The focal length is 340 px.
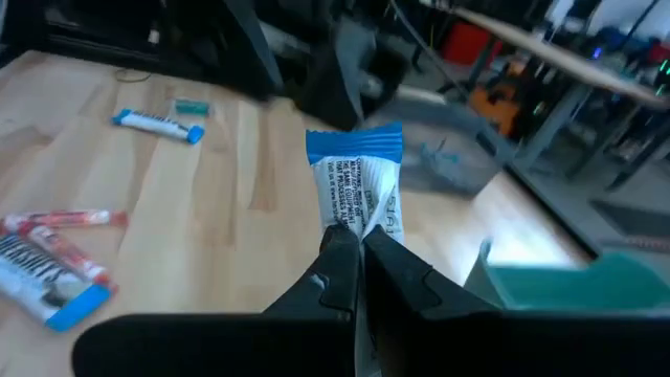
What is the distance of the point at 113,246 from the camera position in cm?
26.0

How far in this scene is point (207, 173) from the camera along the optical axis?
360 mm

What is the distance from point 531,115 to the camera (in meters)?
2.87

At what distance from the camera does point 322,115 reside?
17.5 centimetres

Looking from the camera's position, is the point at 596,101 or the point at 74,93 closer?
the point at 74,93

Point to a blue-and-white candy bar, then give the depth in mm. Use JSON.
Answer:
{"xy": [356, 186], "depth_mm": 105}

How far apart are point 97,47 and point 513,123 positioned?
10.099 ft

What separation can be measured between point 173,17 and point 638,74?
3807mm

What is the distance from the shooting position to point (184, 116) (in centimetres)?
43.3

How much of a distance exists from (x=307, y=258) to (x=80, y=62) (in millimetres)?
430

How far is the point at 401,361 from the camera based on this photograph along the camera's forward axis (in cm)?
6.9

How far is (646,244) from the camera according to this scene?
2377mm

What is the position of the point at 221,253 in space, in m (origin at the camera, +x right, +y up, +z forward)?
(-0.094, -0.057, 0.285)

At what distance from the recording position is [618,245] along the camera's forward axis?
224.7 centimetres

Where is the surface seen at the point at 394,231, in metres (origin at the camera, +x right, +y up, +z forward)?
(0.019, -0.015, 0.108)

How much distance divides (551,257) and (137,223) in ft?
1.52

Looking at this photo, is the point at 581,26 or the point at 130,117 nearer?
the point at 130,117

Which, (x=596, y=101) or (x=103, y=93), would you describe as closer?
(x=103, y=93)
